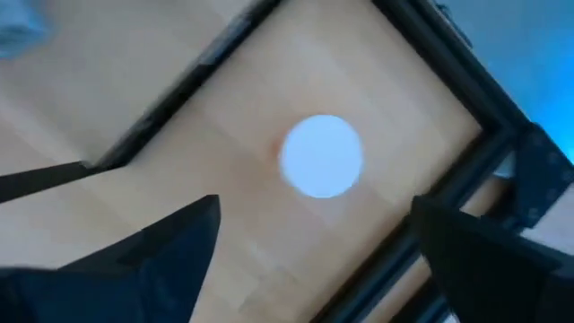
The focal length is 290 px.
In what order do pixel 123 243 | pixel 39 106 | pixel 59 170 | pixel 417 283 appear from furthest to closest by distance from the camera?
pixel 417 283 > pixel 39 106 > pixel 59 170 > pixel 123 243

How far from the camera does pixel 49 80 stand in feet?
0.639

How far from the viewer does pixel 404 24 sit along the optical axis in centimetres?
21.8

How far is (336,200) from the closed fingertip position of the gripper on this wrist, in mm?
127

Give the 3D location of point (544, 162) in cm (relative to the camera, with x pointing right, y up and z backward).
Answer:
(20.1, -0.1, -22.4)

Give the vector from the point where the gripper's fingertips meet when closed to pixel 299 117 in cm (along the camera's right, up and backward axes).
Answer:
(0.0, 5.2, -11.2)

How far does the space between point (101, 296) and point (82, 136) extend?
0.192 metres

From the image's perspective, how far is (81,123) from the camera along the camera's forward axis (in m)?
0.200

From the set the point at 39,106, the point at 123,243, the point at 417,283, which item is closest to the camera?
the point at 123,243

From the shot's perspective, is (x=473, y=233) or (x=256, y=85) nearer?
(x=473, y=233)

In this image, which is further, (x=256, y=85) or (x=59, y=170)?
(x=256, y=85)

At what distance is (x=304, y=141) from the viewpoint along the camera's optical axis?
15.2 cm

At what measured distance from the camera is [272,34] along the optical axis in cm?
21.3

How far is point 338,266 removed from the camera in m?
0.237

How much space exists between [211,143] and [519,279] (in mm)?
188

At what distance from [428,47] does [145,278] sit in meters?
0.236

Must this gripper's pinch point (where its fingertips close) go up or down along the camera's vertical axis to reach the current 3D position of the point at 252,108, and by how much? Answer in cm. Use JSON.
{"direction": "up", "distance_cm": 5.8}

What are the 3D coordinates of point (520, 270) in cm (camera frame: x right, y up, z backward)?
(5.1, -2.4, -6.3)

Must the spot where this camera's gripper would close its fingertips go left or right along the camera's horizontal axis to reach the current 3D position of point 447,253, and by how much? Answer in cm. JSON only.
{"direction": "right", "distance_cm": 3.7}

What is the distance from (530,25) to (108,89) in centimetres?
33.2

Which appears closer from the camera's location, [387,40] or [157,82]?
[157,82]

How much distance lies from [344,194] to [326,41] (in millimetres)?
117

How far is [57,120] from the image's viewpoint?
198 millimetres

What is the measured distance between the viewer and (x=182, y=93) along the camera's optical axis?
20.6 centimetres

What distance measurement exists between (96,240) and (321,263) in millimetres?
169

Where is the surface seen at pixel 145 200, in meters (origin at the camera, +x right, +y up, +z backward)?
(-0.101, -0.028, -0.211)

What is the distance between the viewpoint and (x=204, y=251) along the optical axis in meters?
0.092
